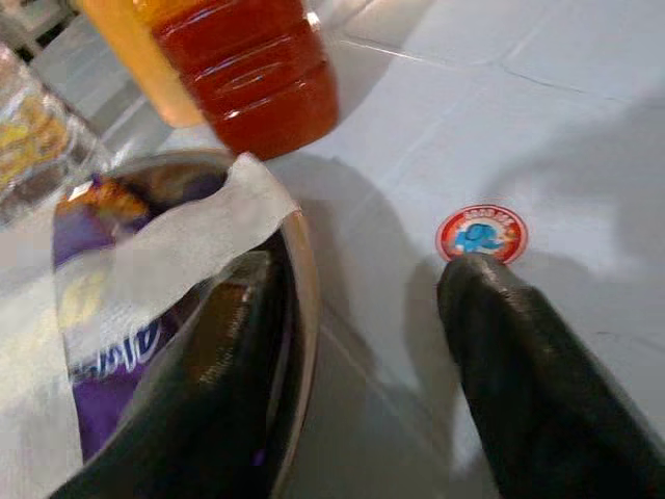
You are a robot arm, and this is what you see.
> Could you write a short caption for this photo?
Two dark gripper fingers reach over a pale surface with a round sticker, a bowl of packaging and bottles.
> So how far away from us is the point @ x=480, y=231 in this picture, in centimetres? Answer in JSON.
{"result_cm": 11.9}
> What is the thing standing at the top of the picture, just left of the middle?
It's a ridged plastic bottle that looks red, seen only by its lower part.
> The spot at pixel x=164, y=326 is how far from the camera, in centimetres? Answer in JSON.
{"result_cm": 10.7}
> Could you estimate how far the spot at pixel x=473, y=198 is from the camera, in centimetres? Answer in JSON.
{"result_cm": 12.8}
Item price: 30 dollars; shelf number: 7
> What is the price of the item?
30 dollars
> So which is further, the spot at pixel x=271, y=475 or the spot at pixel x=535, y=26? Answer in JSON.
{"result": "spot at pixel x=535, y=26"}
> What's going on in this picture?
A gripper with two dark fingers is at work over a light gray surface, with one finger over a round container holding a purple package and the other near a small red sticker, while red and yellow bottles stand behind.
